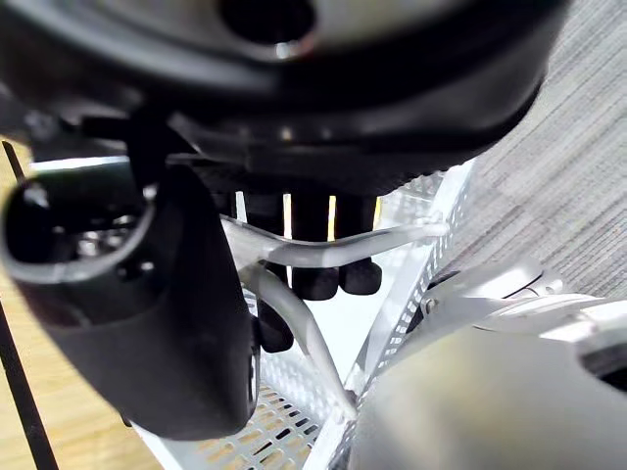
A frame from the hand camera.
Is pixel (341, 401) at a shallower depth than the white handle near (372, 240)?
[A] No
[B] Yes
=> [A]
Estimate the true distance between pixel (279, 305) and pixel (506, 338).
[A] 5.3 inches
[B] 3.3 inches
=> [B]
Pixel (250, 324) is it farther from camera than pixel (409, 428)?
[A] Yes
[B] No
=> [B]
What is the distance between pixel (341, 401) and the white handle near (372, 240), measured point to point?
[A] 11.9 inches
[B] 6.4 inches
[C] 3.4 inches
=> [C]
From where the camera is, is pixel (279, 305) the more distant one compared to pixel (541, 336)?
[A] No
[B] Yes
=> [A]
How far away from the viewer does pixel (439, 434) sit?
[A] 2.3 inches
[B] 4.4 inches
=> [B]
Measure pixel (250, 324) to pixel (409, 428), straight line.
[A] 3.5 inches
[B] 2.1 inches
=> [A]
